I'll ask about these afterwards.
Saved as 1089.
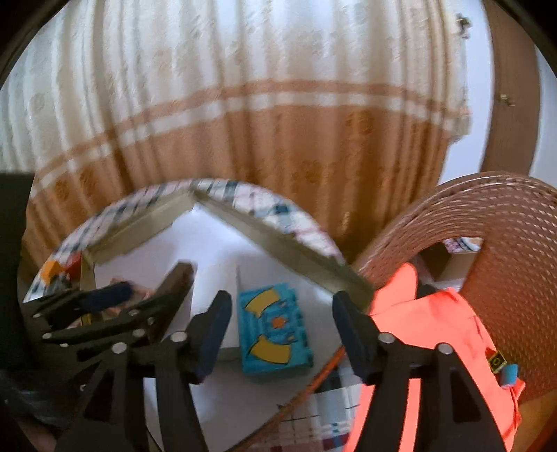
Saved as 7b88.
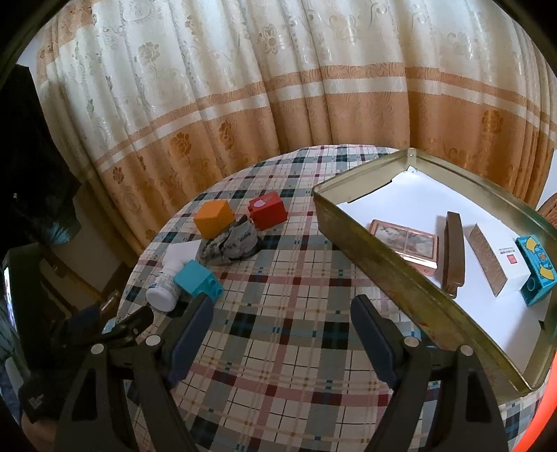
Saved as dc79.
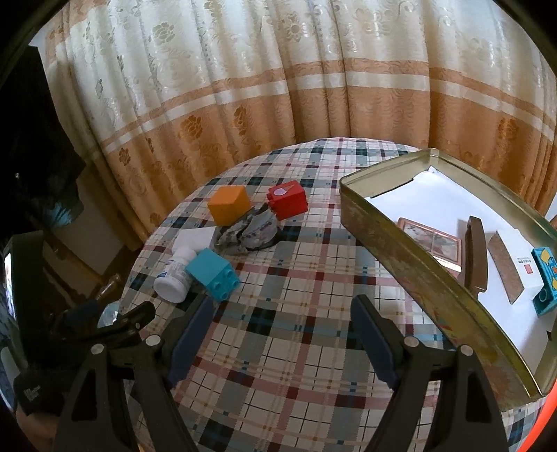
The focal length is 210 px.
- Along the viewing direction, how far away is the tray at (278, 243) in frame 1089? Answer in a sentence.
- That's 19.8 centimetres.
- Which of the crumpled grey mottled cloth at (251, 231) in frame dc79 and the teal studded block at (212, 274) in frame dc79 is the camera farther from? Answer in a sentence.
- My answer is the crumpled grey mottled cloth.
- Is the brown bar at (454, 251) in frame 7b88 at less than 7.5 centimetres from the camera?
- No
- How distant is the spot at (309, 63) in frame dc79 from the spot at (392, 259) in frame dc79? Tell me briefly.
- Best guess: 43.8 centimetres.
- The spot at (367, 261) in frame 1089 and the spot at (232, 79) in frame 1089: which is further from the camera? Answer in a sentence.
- That would be the spot at (232, 79) in frame 1089.
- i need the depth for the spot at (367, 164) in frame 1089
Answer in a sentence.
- I'd say 55.4 centimetres.
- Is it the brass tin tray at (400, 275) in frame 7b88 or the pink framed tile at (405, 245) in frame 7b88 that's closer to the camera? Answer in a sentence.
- It looks like the brass tin tray is nearer.
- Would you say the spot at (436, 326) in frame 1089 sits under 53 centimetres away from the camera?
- Yes
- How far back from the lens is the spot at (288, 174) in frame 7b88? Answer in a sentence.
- It's roughly 37.4 centimetres from the lens.
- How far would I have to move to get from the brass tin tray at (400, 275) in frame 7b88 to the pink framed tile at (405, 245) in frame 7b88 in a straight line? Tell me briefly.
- 4.5 centimetres
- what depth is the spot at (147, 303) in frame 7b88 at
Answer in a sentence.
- The depth is 21.3 centimetres.
